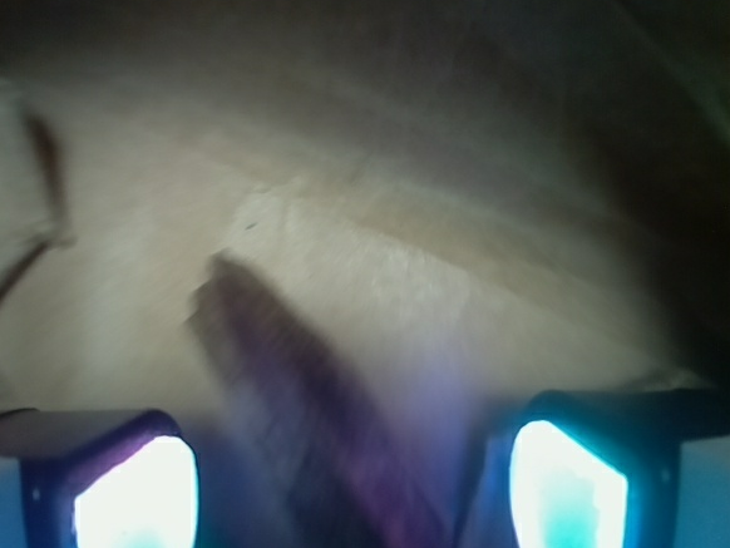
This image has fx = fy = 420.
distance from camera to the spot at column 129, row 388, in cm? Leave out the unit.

7.8

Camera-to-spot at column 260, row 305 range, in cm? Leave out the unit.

8.5

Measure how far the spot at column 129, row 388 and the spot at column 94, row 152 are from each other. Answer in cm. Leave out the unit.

5.2

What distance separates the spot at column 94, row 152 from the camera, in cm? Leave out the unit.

8.4

